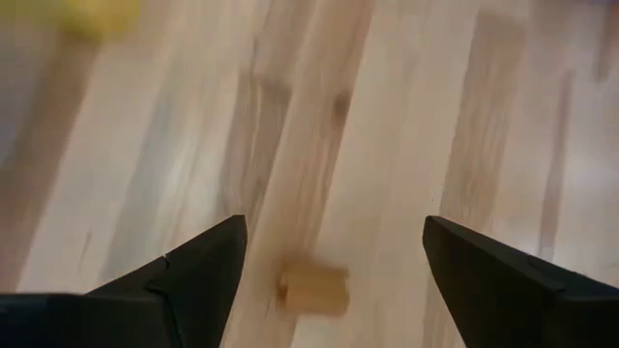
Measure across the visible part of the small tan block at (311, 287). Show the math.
Real size ≈ 4.4 cm
Edges: (278, 284), (347, 291)
Apparent size = sqrt((347 - 278)^2 + (291 - 284)^2) = 69 px
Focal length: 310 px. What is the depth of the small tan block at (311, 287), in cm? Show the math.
Distance = focal length * real size / apparent size = 310 * 4.4 / 69 = 19.8 cm
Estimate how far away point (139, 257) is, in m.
0.204
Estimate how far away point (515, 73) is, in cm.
26.4
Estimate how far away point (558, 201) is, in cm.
26.0
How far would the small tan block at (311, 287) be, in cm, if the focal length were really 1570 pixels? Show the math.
Distance = focal length * real size / apparent size = 1570 * 4.4 / 69 = 100.1 cm
